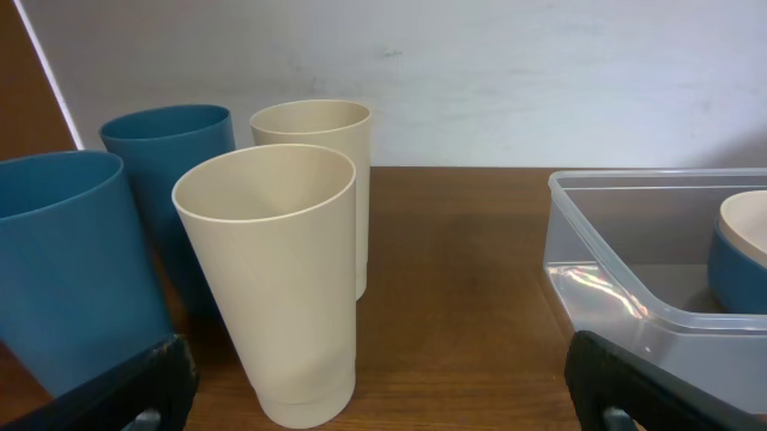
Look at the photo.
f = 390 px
Do you know how far the fingertips are from the blue bowl seen at x=736, y=273?
I estimate 337 millimeters.
Do you know how far the fingertips are from the container seen at x=632, y=217?
I estimate 367 millimeters.
